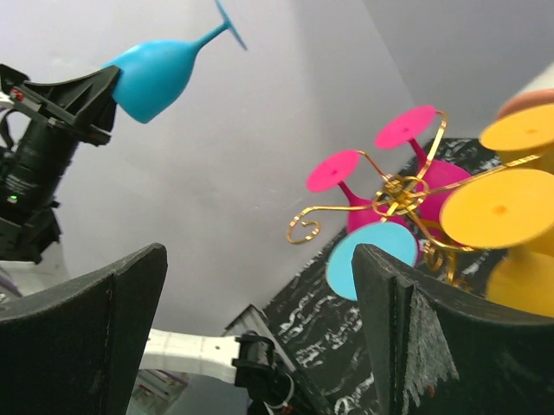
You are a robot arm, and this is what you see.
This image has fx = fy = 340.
How far into the scene is pixel column 409, row 67, counting from the camera?
=> Approx. 90.5 centimeters
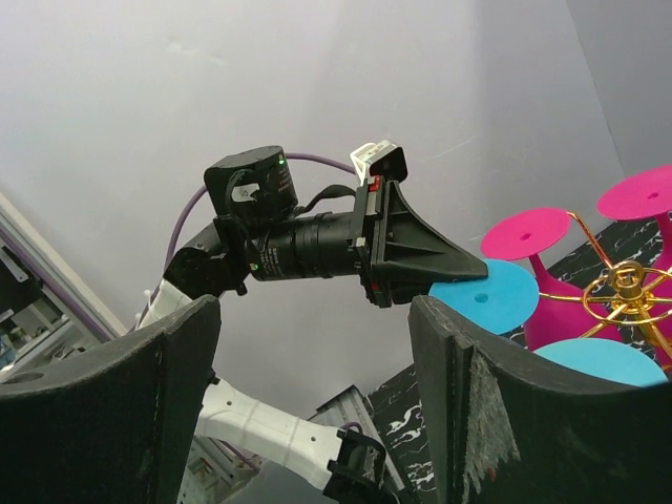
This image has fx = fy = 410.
How far into the scene is pixel column 14, row 245, counting from the camera?
=> Approx. 65.1 centimeters
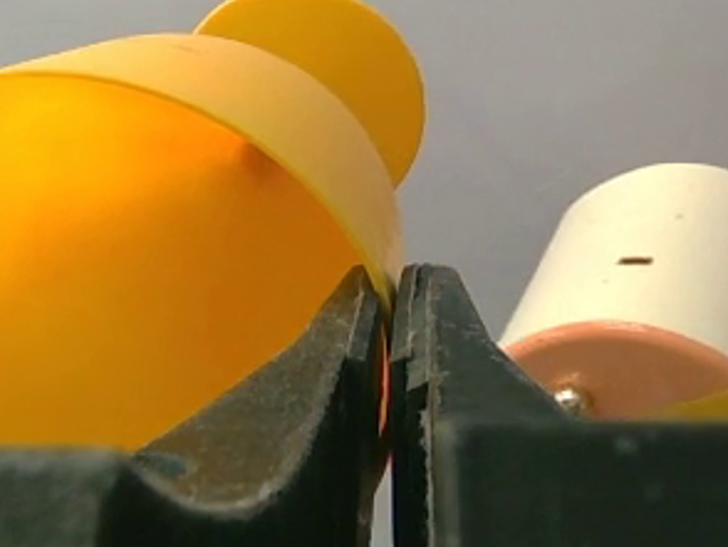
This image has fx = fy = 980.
How far into the scene is pixel column 320, row 377, counting from the camera?
=> Approx. 9.7 centimeters
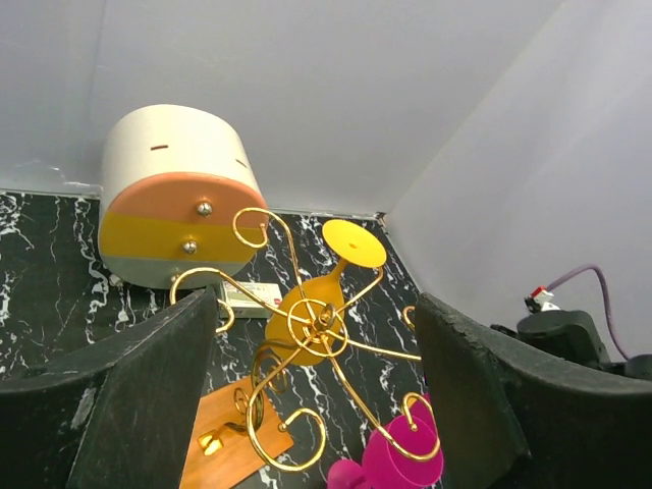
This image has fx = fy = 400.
How far into the scene is pixel column 245, row 28, counting from the camera?
=> Approx. 63.1 centimeters
